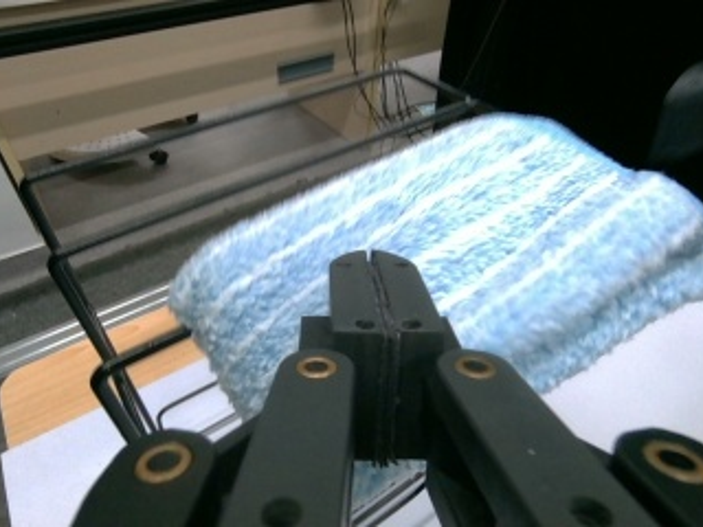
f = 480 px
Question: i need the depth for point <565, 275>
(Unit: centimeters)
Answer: About 12 centimeters.

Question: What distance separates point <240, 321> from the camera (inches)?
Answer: I'd estimate 4 inches.

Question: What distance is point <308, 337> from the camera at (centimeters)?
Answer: Roughly 8 centimeters from the viewpoint.

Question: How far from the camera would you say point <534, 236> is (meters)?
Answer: Roughly 0.12 meters from the viewpoint.

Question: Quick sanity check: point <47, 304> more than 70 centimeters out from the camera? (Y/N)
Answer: Y.

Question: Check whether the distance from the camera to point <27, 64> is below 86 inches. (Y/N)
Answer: Y.

